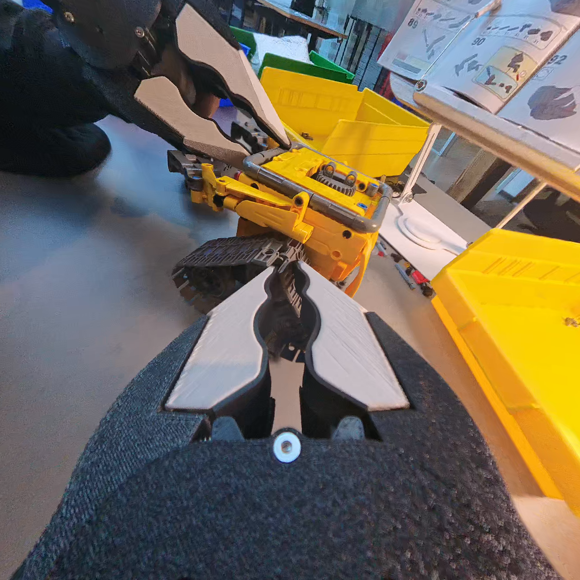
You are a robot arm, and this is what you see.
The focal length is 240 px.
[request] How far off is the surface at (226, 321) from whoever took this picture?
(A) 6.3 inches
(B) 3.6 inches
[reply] (B)
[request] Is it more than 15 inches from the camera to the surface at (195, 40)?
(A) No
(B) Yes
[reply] (A)
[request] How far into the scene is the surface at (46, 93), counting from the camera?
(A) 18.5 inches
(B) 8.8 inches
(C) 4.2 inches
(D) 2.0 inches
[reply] (B)
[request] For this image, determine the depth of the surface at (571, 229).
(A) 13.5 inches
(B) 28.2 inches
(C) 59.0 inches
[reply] (C)
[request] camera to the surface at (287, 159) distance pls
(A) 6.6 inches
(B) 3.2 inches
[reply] (A)
